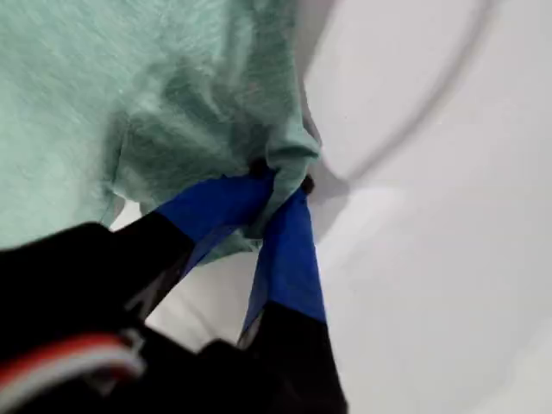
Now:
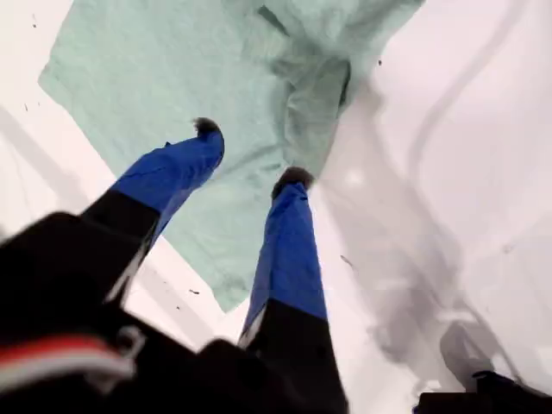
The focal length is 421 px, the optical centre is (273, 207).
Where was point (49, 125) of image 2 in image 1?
out of view
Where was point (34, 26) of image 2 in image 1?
out of view
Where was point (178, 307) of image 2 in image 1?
out of view
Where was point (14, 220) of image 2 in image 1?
out of view
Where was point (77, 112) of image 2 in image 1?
out of view
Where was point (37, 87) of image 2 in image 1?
out of view
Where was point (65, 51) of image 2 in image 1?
out of view
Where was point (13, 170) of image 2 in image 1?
out of view
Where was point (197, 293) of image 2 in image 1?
out of view
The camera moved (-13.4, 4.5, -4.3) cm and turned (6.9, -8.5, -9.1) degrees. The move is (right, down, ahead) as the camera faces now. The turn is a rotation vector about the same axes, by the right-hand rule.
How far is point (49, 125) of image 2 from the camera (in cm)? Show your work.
In image 1: out of view, so can't triangulate
Depth: about 38.0 cm
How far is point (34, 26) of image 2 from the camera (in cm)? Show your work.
In image 1: out of view, so can't triangulate
Depth: about 34.6 cm
